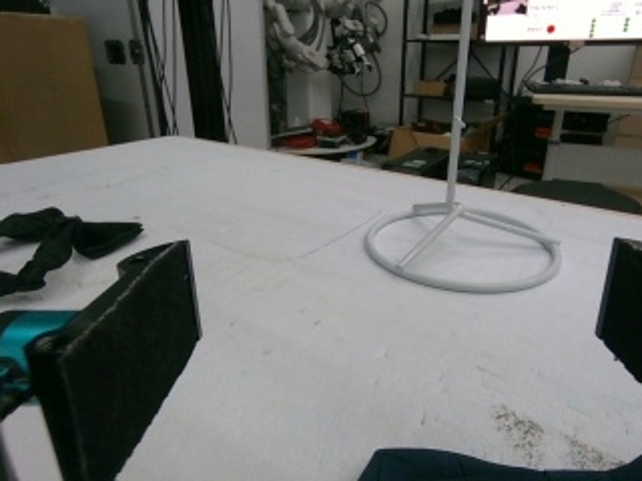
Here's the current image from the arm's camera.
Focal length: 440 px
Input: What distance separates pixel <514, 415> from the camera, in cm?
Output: Depth: 16.8 cm.
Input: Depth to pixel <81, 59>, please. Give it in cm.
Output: It's roughly 187.6 cm from the lens.
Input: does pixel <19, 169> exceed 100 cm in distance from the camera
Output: No.
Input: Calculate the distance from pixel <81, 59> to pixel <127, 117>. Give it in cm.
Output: Close to 44.8 cm.
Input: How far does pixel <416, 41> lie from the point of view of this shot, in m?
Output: It's about 2.925 m away.
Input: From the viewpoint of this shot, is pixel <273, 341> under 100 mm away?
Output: No.
